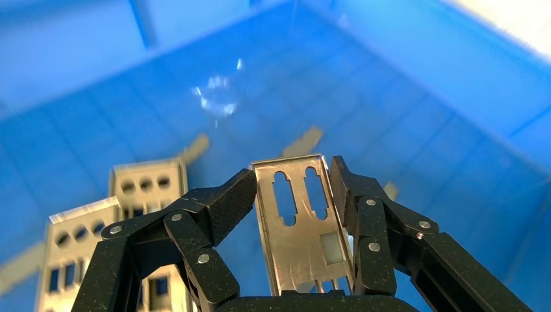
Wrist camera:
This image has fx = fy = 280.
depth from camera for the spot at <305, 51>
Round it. Somewhere near 13 in.
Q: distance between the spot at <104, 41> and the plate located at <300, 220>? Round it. Best guess: 10 in.
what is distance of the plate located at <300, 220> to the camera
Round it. I'd estimate 6 in.
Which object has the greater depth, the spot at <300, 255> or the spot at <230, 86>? the spot at <230, 86>
